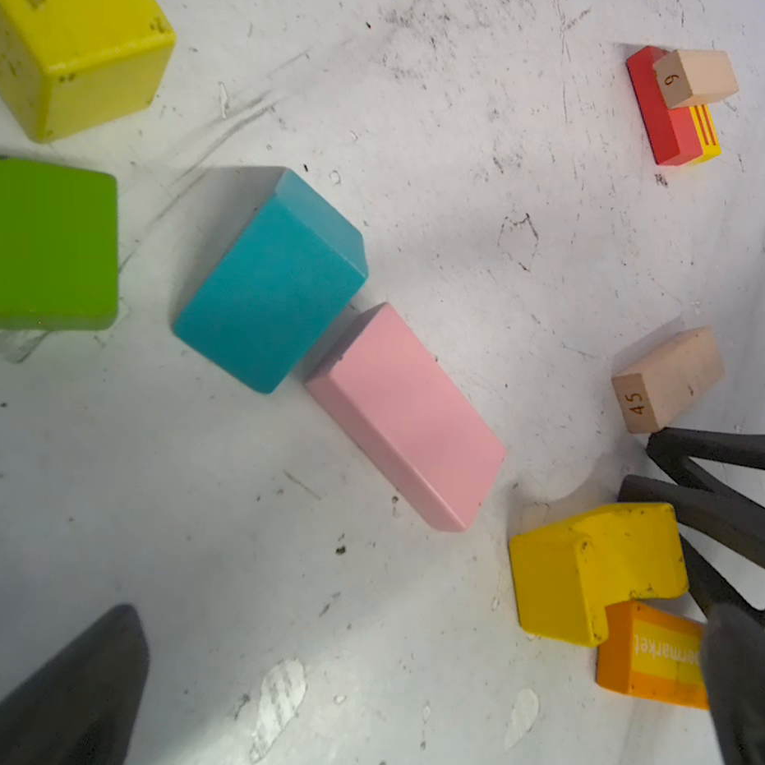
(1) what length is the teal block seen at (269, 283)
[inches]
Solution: 1.6 inches
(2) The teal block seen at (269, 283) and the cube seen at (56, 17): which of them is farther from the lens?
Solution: the teal block
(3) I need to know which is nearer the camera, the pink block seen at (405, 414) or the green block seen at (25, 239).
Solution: the green block
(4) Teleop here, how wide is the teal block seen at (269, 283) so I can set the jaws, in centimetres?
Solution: 2.9 centimetres
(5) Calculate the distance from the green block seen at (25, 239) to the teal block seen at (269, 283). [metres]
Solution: 0.049 metres
